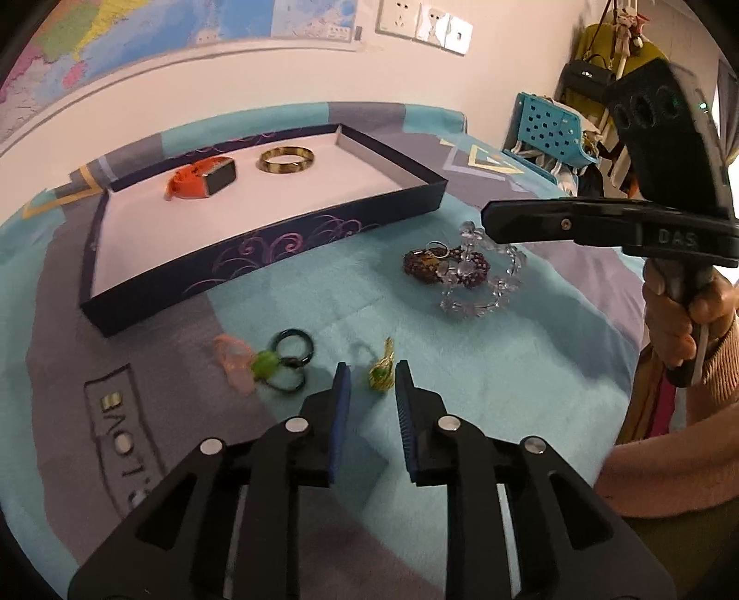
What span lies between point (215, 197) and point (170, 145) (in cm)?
15.5

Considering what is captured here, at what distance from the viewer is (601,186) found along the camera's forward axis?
2.770 feet

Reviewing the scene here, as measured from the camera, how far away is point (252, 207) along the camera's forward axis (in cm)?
21.5

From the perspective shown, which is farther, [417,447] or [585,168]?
[585,168]

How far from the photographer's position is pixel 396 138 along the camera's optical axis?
383mm

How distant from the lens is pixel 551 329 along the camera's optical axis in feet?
0.58

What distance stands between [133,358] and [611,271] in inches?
17.98

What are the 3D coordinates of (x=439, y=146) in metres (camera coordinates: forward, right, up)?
(0.398, 0.108, 0.242)

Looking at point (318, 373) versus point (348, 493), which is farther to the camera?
point (318, 373)

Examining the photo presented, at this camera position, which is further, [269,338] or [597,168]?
[597,168]

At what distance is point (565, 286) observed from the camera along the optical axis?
0.704 feet

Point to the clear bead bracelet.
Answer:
(485, 277)

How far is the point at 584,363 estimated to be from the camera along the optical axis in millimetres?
160

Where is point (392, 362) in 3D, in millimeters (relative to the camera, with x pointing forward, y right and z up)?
(145, 11, -33)

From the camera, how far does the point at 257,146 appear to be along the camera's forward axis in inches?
10.70

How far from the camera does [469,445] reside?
0.221 ft

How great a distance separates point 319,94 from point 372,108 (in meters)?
0.10

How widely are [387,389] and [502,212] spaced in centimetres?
10.2
